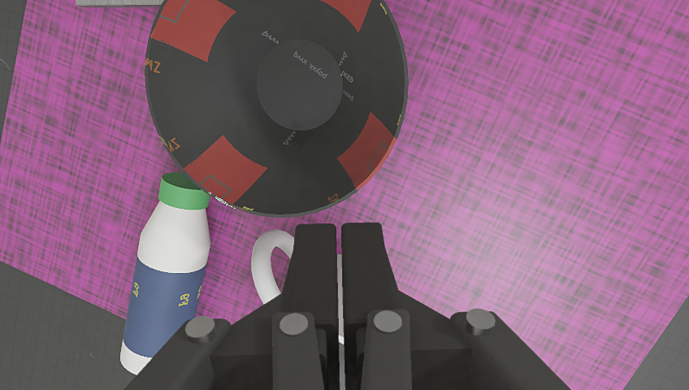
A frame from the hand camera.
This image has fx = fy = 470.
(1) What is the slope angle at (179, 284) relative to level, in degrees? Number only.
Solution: 42
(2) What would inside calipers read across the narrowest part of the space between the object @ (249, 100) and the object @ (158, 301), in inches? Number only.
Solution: 1.0
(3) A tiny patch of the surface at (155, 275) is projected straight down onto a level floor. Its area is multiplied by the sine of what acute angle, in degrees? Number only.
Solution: 88
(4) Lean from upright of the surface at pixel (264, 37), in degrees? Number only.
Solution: 41
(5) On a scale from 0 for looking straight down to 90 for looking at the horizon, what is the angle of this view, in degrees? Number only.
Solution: 16
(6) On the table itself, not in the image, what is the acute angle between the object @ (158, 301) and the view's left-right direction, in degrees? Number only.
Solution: 74
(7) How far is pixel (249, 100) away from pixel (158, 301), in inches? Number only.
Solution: 5.3
